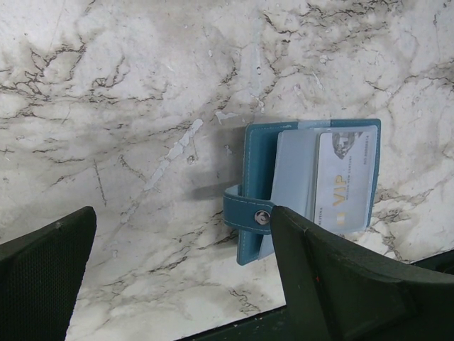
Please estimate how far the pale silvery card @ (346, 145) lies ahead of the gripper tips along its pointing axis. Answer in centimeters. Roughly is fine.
10 centimeters or so.
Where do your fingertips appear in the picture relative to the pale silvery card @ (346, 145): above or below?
The fingertips appear below the pale silvery card @ (346, 145) in the picture.
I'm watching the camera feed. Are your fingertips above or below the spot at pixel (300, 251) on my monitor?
In the image, the fingertips are above the spot at pixel (300, 251).
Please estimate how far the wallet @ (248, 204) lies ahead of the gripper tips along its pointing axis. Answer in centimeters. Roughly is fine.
3 centimeters or so.
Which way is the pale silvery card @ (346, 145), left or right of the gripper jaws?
Pretty sure it's right.
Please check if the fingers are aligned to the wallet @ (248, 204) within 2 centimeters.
No
